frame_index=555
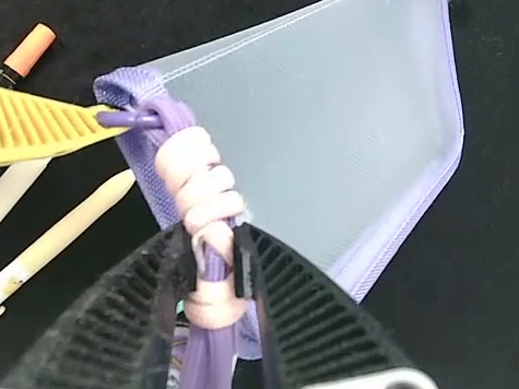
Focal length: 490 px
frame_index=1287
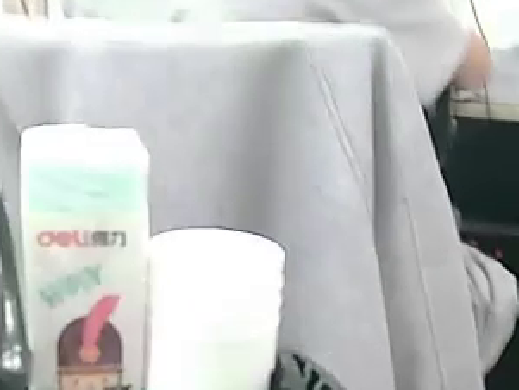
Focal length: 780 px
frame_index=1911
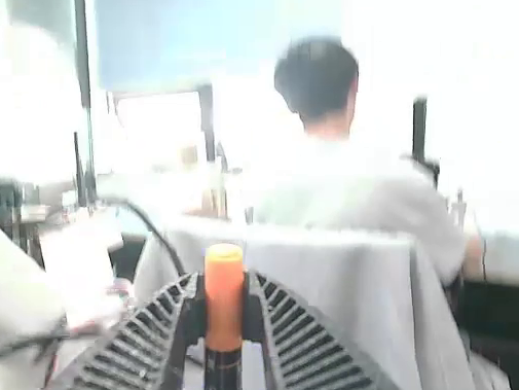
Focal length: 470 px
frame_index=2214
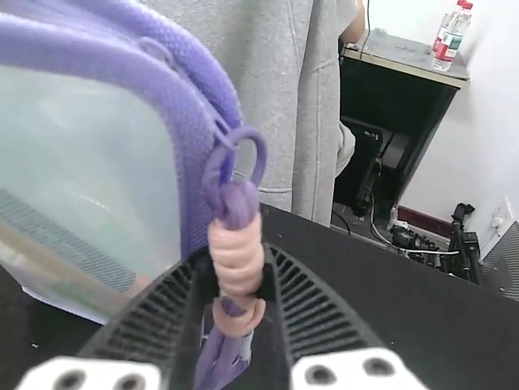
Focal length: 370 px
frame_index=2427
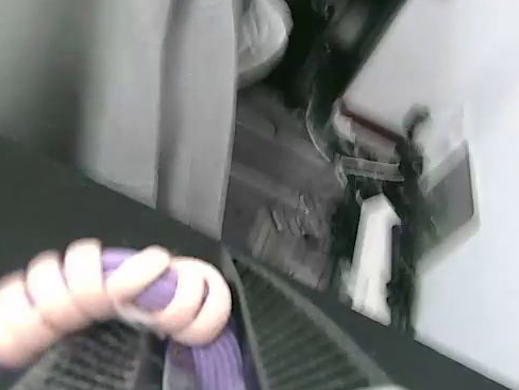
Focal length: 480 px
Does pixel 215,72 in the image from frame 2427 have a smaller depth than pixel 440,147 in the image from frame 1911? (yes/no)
yes
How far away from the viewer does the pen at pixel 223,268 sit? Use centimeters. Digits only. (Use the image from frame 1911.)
12.4
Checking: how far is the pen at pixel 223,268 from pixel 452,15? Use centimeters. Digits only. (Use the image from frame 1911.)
197.2
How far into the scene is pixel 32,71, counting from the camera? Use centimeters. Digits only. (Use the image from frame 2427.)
47.5
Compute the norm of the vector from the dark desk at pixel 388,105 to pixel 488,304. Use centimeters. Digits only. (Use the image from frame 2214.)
139.3
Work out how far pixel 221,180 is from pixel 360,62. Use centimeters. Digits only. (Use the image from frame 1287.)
12.8
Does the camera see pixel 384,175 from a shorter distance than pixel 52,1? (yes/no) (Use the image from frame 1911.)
yes
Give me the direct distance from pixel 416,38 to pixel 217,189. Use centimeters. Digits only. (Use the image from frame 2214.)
174.7
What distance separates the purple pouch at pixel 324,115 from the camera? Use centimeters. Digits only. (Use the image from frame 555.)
25.9
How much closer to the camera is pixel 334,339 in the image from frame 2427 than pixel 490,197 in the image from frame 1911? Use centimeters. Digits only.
165.4
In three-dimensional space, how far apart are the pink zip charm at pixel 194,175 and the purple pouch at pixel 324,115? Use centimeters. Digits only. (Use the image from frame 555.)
14.4
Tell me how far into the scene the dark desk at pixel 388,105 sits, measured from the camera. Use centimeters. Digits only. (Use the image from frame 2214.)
156.7
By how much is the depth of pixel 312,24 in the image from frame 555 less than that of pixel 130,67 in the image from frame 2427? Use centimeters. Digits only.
22.3
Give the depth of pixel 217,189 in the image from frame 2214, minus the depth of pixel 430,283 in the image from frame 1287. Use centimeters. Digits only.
-50.7
